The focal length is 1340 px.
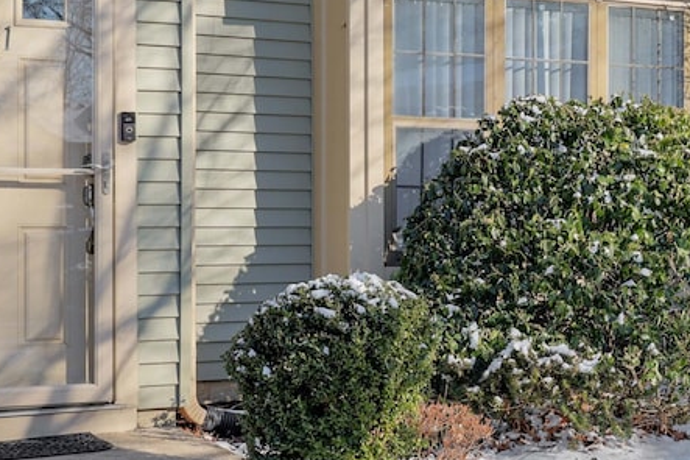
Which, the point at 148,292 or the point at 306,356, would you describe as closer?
the point at 306,356

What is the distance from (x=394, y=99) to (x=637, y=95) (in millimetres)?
1661

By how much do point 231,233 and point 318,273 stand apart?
0.51 metres

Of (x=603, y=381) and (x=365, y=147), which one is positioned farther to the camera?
(x=365, y=147)

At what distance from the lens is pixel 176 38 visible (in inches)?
258

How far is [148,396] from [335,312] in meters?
2.12

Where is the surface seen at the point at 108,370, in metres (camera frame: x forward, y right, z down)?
(6.42, -1.10, 0.65)

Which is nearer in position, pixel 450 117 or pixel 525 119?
pixel 525 119

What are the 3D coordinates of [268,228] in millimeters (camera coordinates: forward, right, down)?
(6945, -387, -10)

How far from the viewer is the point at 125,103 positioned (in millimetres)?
6401

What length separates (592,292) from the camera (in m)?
5.46

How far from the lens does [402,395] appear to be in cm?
473

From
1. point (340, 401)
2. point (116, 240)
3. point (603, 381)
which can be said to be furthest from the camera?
point (116, 240)

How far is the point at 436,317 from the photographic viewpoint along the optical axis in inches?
214

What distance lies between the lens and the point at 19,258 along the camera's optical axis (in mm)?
6362

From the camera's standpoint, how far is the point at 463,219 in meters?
5.75

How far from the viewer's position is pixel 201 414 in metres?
6.56

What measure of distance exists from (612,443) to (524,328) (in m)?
0.76

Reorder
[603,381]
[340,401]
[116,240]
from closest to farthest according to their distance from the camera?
[340,401] → [603,381] → [116,240]

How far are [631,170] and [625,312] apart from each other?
0.64 m

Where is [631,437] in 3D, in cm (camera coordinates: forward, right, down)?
(572, 124, 90)

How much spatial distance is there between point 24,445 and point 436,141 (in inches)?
101

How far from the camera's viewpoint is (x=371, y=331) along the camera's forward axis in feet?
15.3
